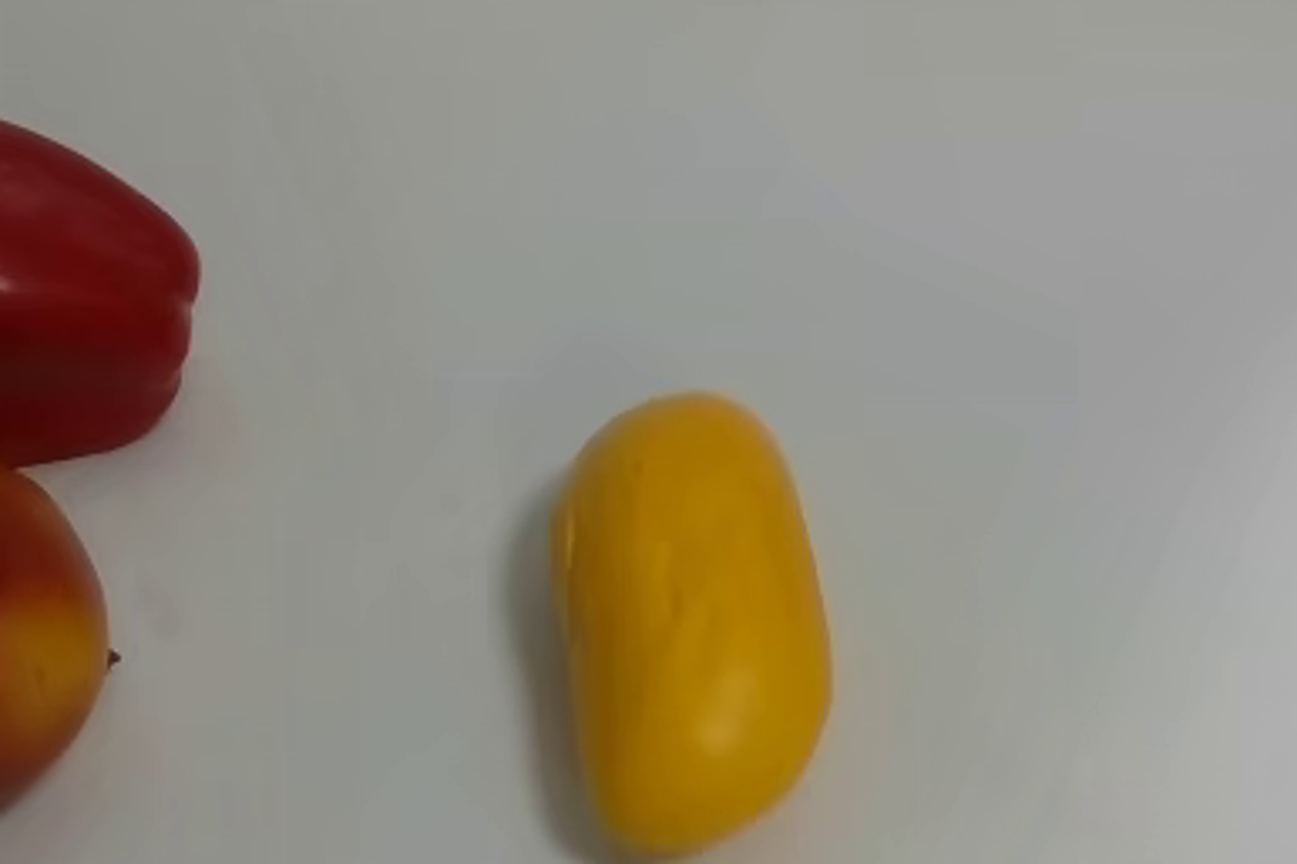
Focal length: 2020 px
Prompt: How far back from the lens is the mango at (690, 620)?
a. 91.5 centimetres
b. 29.5 centimetres
c. 43.0 centimetres
d. 62.7 centimetres
Response: c

Prompt: To pick up the mango at (690, 620), how wide is it across?
a. 5.8 centimetres
b. 3.1 centimetres
Response: a

